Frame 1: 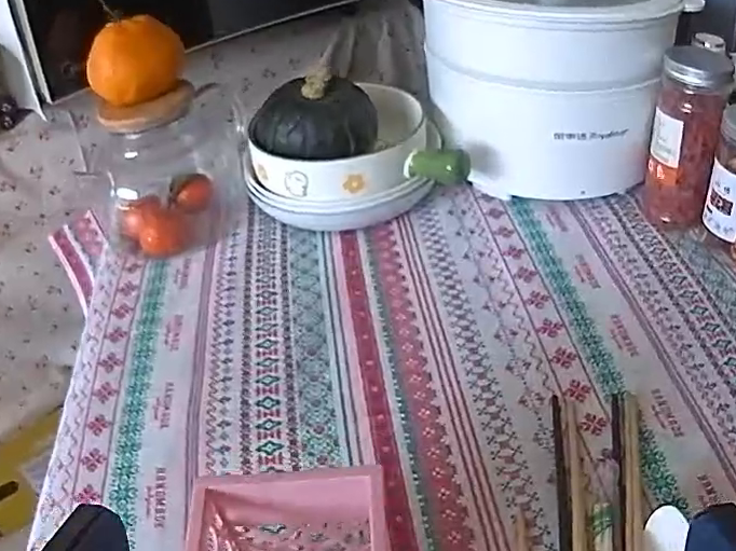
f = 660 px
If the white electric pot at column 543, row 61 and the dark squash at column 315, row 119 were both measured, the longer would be the white electric pot.
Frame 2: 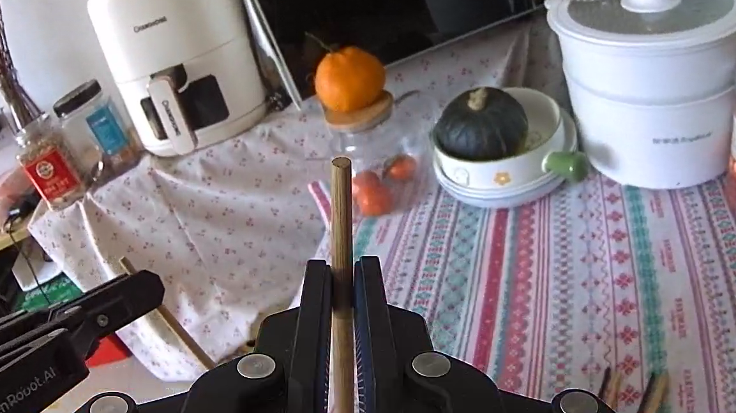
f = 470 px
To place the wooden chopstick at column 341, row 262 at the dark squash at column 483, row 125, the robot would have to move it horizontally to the right in the image.
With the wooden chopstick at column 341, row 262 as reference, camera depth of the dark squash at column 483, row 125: farther.
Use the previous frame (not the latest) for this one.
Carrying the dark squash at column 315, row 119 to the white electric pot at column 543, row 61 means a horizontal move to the right in the frame.
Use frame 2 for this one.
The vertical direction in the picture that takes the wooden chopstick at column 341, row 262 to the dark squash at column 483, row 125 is up.
